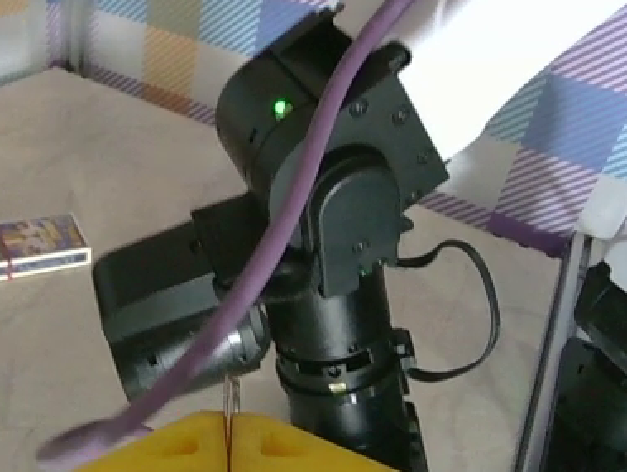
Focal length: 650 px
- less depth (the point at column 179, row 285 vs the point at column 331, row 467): The point at column 331, row 467.
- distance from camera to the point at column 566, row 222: 0.80m.
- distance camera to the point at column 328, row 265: 0.24m.
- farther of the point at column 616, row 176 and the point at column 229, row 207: The point at column 616, row 176.
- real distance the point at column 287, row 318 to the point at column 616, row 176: 0.59m.
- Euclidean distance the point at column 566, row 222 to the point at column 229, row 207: 0.61m.
